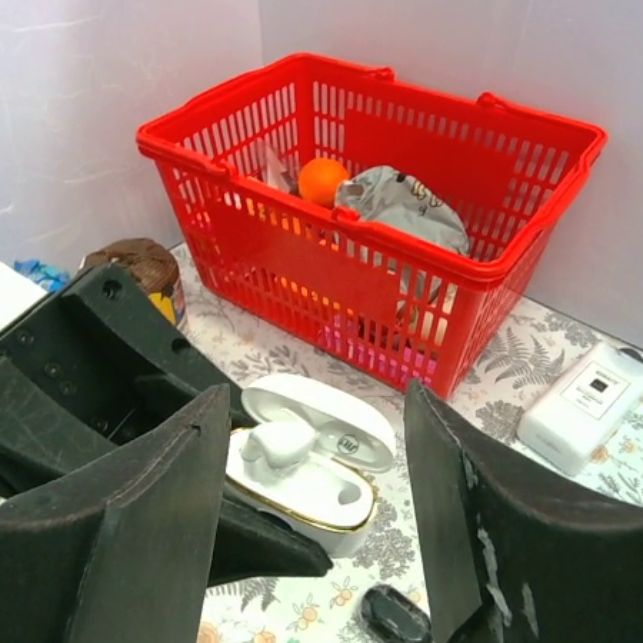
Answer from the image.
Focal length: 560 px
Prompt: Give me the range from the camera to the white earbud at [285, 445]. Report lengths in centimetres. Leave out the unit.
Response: 17.1

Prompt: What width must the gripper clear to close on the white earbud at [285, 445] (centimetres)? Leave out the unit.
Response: 1.4

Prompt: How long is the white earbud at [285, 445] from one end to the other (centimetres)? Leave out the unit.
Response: 2.2

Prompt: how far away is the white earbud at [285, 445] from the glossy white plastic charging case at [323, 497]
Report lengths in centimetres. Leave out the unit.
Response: 2.0

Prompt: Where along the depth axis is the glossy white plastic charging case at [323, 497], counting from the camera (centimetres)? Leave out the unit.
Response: 17.0

